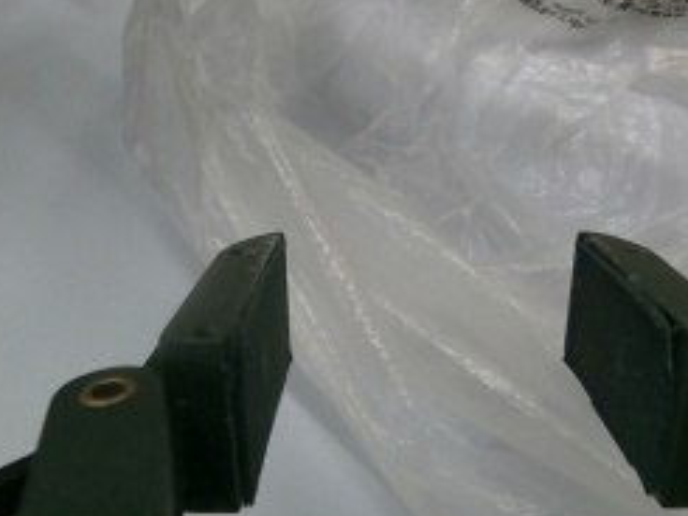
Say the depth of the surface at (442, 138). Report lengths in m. 0.194 meters, roughly.
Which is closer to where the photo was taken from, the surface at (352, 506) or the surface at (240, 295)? The surface at (240, 295), it seems.
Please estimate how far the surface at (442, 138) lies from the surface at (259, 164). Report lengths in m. About 0.067 meters apart.
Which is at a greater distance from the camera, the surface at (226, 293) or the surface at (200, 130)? I think the surface at (200, 130).
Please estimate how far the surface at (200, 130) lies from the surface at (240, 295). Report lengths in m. About 0.172 meters, straight-line.
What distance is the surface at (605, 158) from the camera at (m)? 0.170 meters, roughly.
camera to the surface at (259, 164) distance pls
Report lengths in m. Roughly 0.221 meters from the viewpoint.
